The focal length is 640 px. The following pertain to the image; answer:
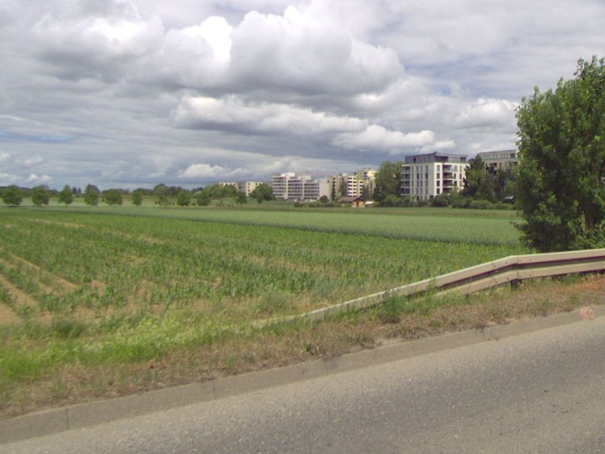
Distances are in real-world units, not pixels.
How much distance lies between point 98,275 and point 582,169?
16557 mm

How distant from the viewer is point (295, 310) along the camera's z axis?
570 inches

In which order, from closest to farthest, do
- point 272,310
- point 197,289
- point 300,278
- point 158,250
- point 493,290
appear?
point 493,290 < point 272,310 < point 197,289 < point 300,278 < point 158,250

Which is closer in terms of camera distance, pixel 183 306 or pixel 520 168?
pixel 520 168

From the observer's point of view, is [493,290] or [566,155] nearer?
[493,290]

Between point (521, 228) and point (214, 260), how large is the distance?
1600cm

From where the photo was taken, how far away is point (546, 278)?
8.74 m

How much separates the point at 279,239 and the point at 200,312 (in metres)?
25.3

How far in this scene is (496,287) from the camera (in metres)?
8.03

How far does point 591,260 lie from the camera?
364 inches

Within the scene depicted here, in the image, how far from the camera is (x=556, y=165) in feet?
32.8

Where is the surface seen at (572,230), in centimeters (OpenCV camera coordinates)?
(428, 5, 984)

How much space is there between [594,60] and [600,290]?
383 cm

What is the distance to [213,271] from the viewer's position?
21.5m

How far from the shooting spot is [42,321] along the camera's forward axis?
14089mm

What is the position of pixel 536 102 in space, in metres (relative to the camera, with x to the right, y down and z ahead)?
(3.83, -1.96, 10.15)

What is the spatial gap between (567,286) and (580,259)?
0.94 m

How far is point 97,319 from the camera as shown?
14005 millimetres

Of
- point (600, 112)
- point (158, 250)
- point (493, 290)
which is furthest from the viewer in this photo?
point (158, 250)

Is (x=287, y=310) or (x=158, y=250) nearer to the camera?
(x=287, y=310)

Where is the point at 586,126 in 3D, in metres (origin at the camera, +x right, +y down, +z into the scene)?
(4.44, -1.50, 9.64)

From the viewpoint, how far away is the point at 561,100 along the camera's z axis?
32.1ft

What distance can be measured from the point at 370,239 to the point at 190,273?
49.7 ft
